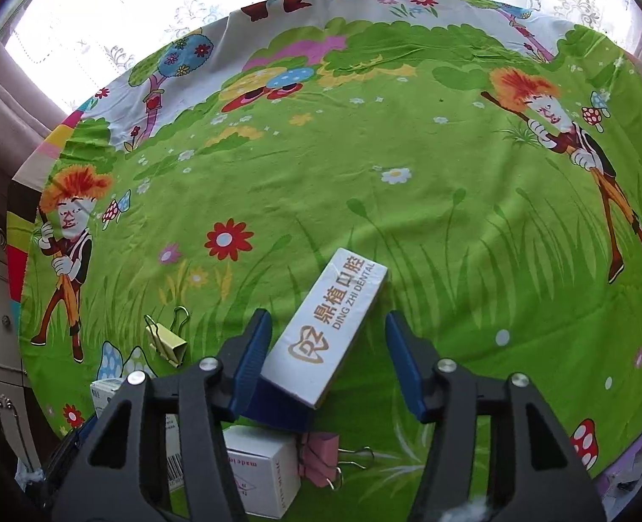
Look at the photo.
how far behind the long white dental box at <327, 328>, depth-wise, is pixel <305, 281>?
4.1 cm

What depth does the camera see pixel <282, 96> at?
23.1 cm

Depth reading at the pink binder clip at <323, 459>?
11.2 cm

